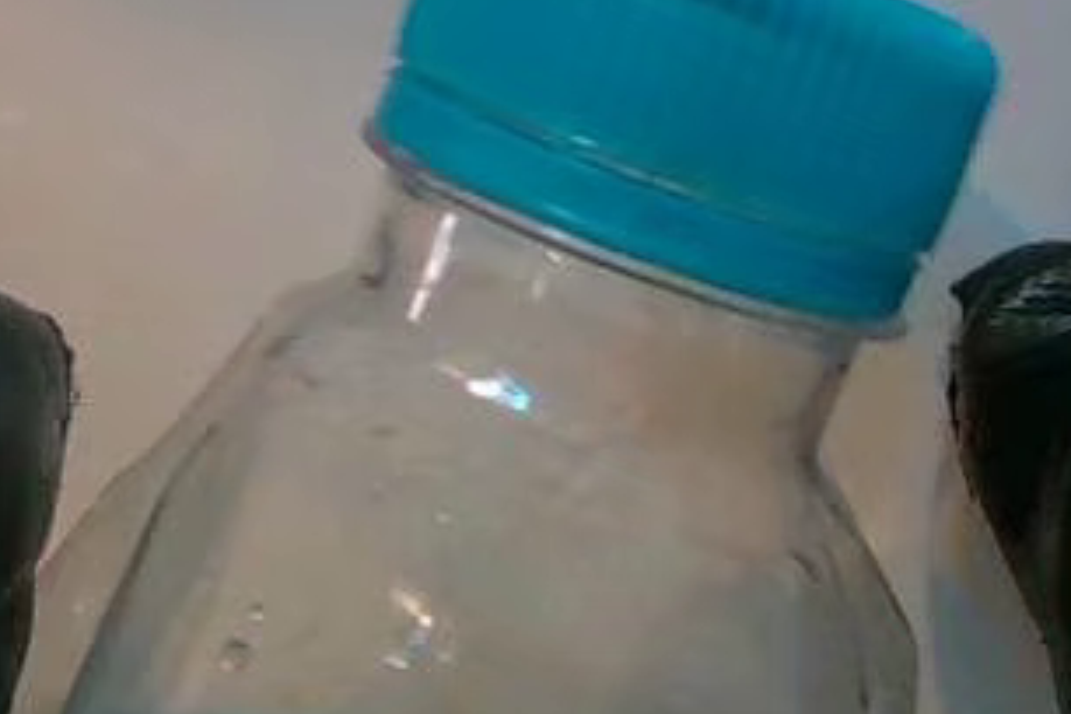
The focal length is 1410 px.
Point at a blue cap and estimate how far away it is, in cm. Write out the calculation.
Location: (684, 85)
Endpoints: (408, 5), (952, 198)
Span in the image = sqrt((952 - 408)^2 + (198 - 5)^2) = 577 px
Actual span ≈ 3.3 cm
Depth = focal length * actual span / span in the image = 1410 * 3.3 / 577 = 8.1 cm
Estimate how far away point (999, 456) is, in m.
0.091
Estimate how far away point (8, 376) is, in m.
0.084
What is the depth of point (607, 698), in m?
0.083
